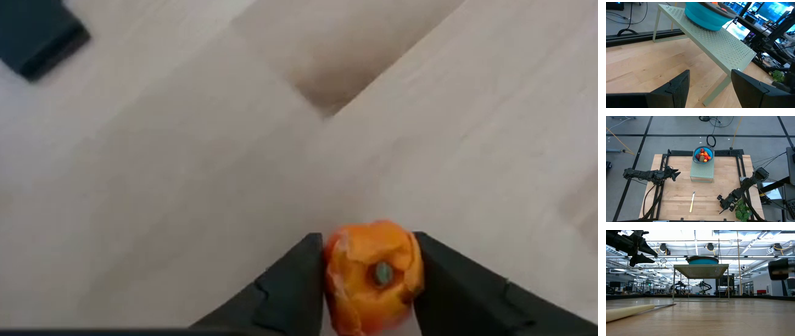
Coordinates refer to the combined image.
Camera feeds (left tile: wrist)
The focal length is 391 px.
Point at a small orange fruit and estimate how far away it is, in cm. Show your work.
Position in the image: (374, 288)
Edge pixels: (369, 223), (381, 331)
Size in pixels = √((381 - 369)² + (331 - 223)²) = 109 px
Real size ≈ 2.5 cm
Depth = focal length · real size / size in pixels = 391 · 2.5 / 109 = 9.0 cm
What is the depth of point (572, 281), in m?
0.12
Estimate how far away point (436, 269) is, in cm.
8.2
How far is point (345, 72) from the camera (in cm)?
13.0
